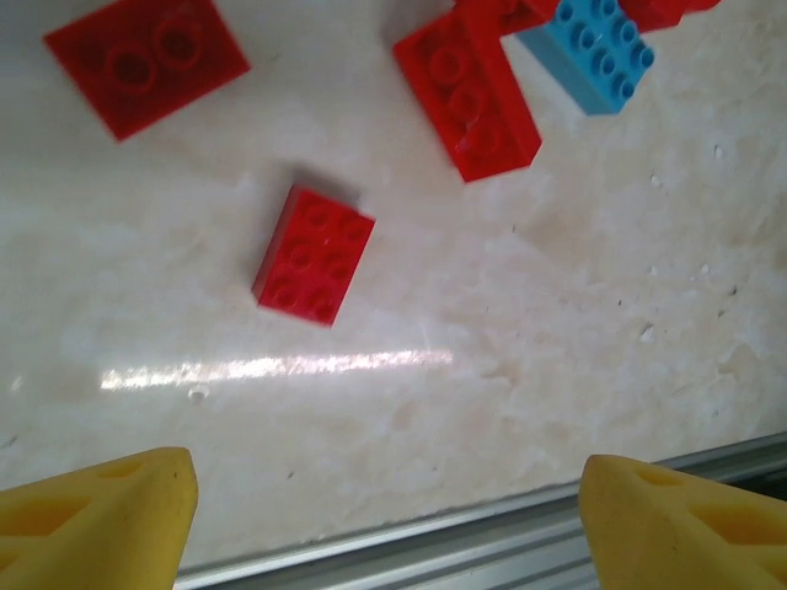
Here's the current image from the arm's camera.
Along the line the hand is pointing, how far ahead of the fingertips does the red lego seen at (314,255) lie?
Approx. 4.1 inches
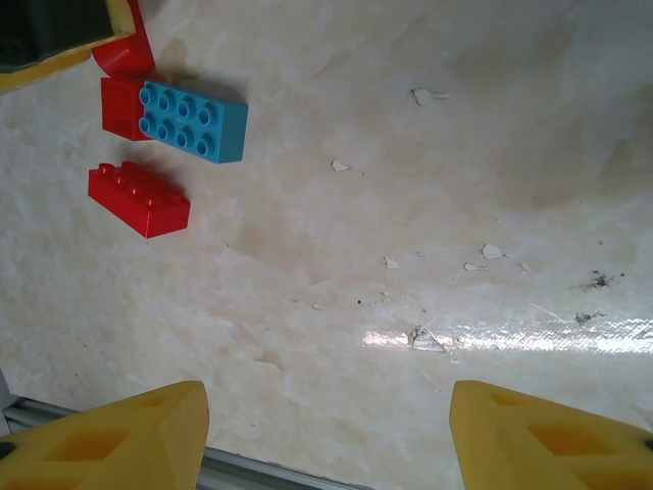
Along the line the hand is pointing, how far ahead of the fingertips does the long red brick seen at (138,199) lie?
Approx. 6.6 inches
